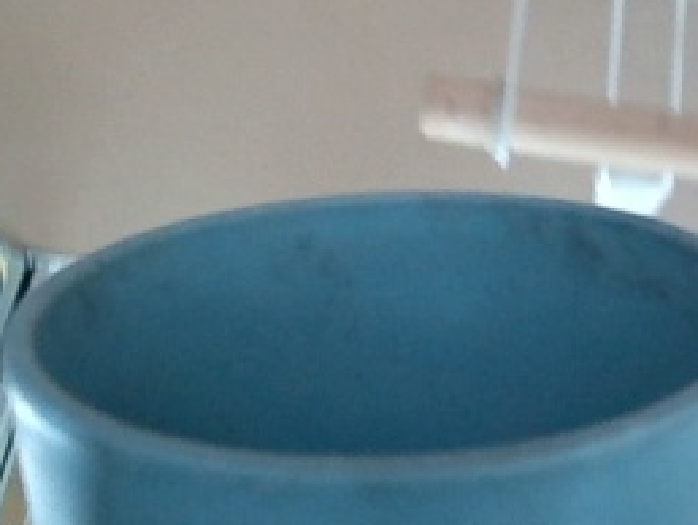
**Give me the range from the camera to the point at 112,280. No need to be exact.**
13 centimetres, roughly.

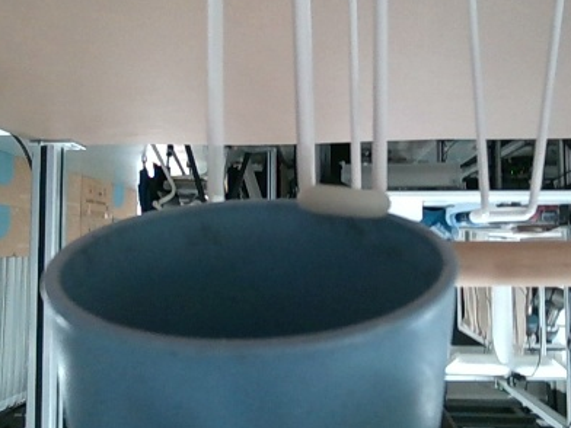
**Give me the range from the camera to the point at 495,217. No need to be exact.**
24 centimetres, roughly.

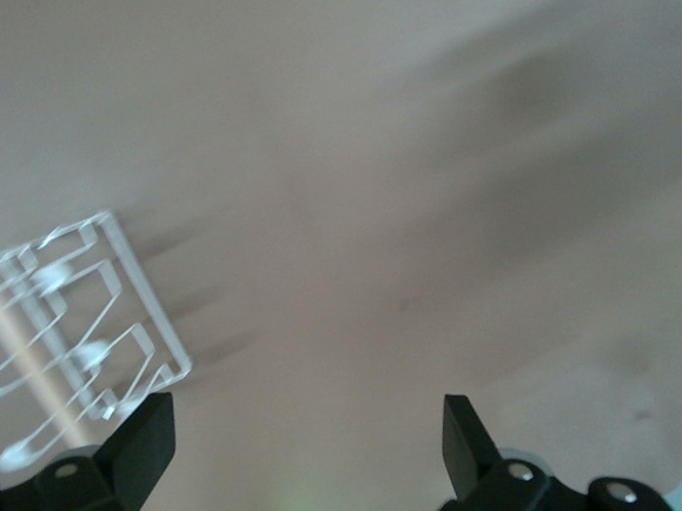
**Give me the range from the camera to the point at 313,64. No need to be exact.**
56 centimetres, roughly.

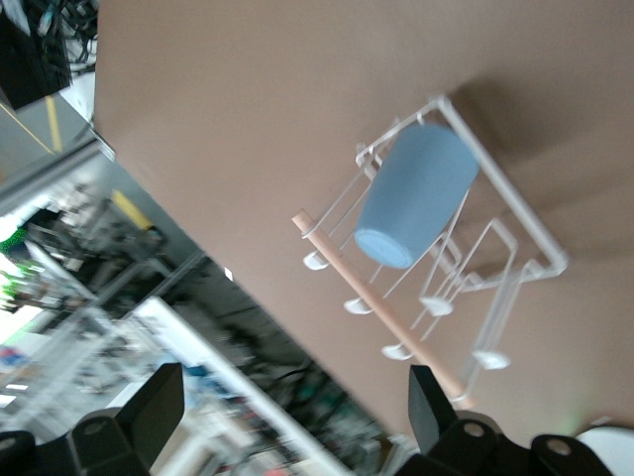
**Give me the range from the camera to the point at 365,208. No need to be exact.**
32 centimetres, roughly.

